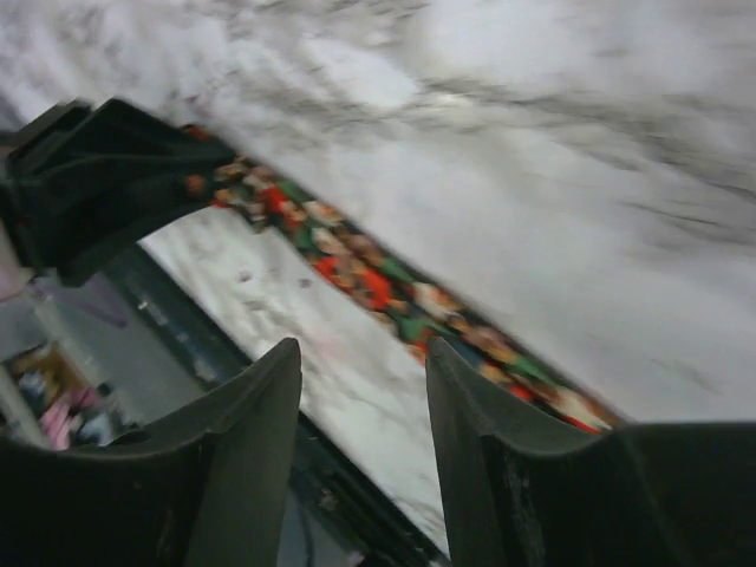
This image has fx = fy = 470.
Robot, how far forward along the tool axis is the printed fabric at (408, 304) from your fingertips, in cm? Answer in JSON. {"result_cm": 7.3}
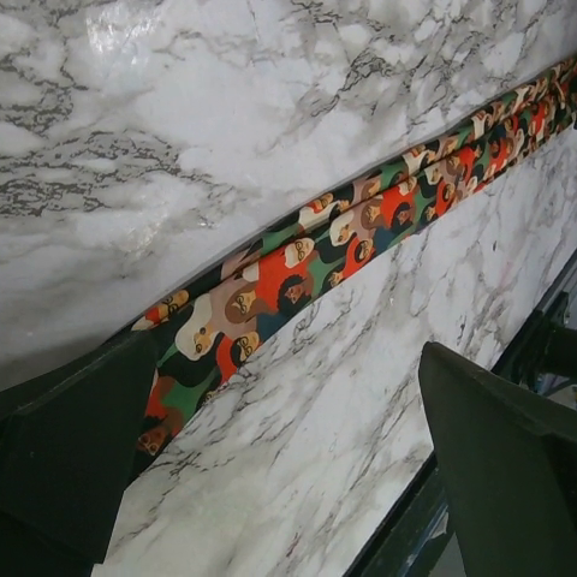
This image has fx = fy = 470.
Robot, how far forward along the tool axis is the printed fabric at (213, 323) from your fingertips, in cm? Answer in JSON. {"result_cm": 2.0}
